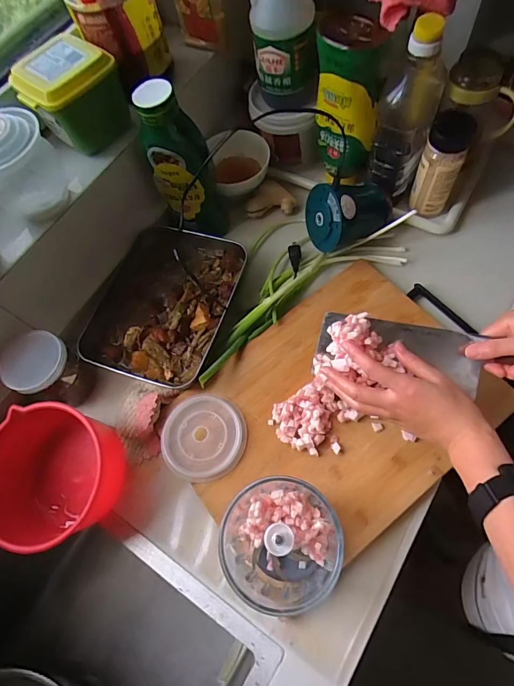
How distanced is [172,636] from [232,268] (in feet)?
2.133

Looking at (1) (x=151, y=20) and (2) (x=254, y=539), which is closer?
(2) (x=254, y=539)

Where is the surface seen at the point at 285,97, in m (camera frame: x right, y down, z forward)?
(0.046, -0.389, 0.623)

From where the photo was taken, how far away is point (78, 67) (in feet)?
1.591

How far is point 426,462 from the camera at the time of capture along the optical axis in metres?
0.485

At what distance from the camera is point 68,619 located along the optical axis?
710mm

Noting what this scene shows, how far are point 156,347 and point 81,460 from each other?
196 millimetres

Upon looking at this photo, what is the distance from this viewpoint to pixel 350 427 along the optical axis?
1.687 ft

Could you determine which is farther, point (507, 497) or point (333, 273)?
point (333, 273)

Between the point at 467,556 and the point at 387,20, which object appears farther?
the point at 467,556

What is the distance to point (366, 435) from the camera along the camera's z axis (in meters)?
0.508

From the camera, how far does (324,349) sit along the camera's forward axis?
490 millimetres

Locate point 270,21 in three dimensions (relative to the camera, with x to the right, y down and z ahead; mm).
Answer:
(20, -465, 568)

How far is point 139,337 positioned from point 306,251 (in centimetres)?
30.9

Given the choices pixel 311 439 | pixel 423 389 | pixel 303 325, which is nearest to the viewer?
pixel 423 389

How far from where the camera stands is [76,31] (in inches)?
21.21

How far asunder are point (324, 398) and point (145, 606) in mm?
562

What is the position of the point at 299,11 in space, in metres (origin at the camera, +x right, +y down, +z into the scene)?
(0.059, -0.464, 0.550)

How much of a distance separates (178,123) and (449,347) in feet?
1.451

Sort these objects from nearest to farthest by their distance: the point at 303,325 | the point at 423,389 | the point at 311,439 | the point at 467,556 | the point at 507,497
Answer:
the point at 507,497 < the point at 423,389 < the point at 311,439 < the point at 303,325 < the point at 467,556

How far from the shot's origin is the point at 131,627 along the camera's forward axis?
0.705 m

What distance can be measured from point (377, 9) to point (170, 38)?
33.7 cm

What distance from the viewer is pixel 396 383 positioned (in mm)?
409
